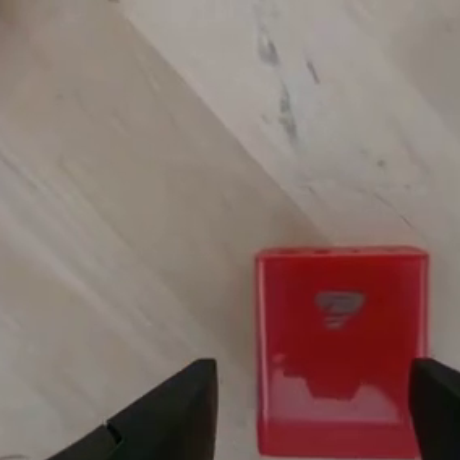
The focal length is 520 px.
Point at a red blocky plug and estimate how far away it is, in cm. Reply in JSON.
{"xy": [344, 352], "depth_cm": 13.5}
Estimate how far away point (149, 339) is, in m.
0.170
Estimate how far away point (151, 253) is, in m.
0.165
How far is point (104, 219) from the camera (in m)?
0.165
